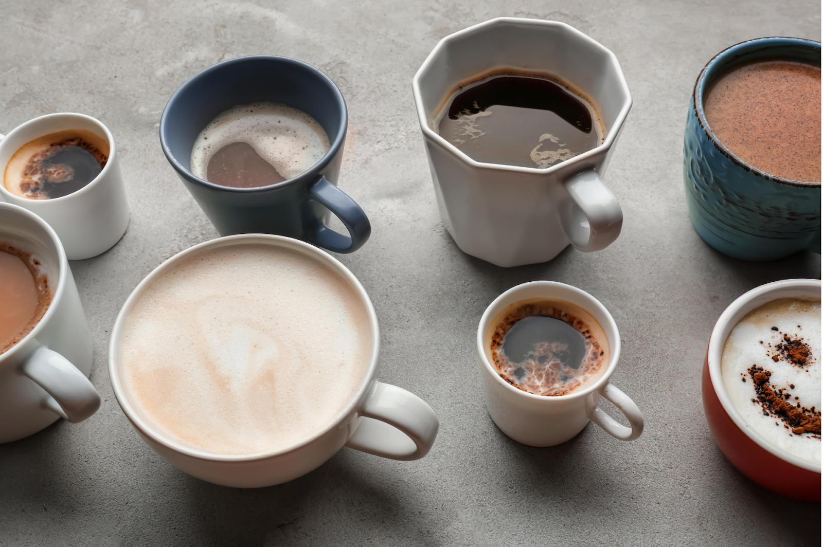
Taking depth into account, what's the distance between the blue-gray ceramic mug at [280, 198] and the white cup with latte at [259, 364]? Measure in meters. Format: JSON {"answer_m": 0.08}
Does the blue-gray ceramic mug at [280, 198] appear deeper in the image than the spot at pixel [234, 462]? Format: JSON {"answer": true}
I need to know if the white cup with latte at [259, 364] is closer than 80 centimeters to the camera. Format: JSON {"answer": true}
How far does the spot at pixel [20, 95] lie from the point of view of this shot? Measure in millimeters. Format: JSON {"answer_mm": 593}
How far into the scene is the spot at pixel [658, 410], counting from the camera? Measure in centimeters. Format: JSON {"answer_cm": 48}
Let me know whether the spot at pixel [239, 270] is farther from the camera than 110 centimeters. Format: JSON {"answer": false}
